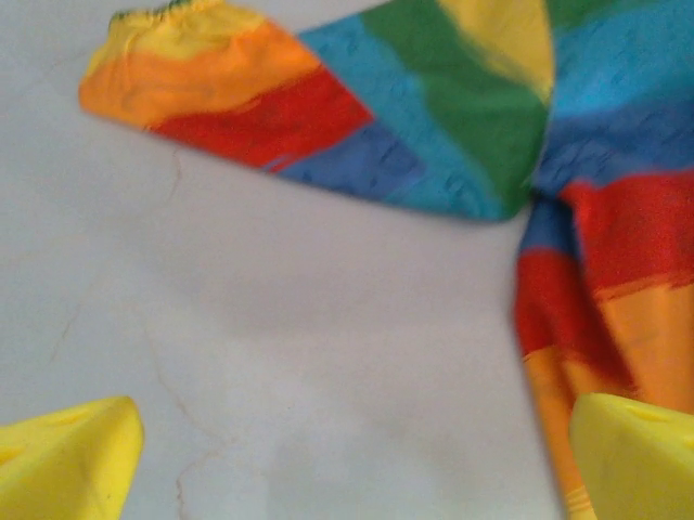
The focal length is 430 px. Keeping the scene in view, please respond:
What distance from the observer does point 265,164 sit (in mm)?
251

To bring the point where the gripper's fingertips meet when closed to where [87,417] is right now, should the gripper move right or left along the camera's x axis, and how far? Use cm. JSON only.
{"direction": "left", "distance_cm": 5.1}

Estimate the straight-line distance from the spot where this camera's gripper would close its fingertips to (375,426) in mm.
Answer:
113

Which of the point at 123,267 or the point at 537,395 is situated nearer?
the point at 537,395

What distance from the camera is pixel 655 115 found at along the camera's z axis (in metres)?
0.23

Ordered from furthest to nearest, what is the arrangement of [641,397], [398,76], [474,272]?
1. [398,76]
2. [474,272]
3. [641,397]

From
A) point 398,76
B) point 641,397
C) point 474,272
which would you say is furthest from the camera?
point 398,76

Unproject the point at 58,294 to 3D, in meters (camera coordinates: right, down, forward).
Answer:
(-0.161, 0.019, 0.234)

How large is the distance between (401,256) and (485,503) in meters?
0.12

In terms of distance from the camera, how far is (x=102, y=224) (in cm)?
25.0

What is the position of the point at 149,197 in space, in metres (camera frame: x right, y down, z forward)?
(-0.119, -0.037, 0.255)

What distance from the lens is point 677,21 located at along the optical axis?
23.7cm

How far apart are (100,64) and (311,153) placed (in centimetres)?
16.2

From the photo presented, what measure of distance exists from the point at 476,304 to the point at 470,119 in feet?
0.35

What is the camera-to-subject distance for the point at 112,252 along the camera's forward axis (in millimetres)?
242

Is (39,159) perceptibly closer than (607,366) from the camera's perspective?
No

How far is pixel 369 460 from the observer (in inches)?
7.57

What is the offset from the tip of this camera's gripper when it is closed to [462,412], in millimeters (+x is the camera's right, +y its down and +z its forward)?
(52, 36, 104)

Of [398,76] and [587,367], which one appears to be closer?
[587,367]

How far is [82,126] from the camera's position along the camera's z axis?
28.0cm

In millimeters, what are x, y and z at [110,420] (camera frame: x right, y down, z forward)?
(-47, 32, 84)

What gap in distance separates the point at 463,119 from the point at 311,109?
0.09m

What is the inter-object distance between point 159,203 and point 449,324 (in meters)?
0.18

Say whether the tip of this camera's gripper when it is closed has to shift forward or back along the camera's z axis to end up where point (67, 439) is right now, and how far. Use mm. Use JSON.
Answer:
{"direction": "back", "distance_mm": 20}

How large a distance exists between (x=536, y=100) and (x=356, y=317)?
0.16 meters

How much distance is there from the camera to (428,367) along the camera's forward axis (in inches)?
8.14

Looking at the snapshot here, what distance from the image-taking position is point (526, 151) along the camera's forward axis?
23.6 centimetres
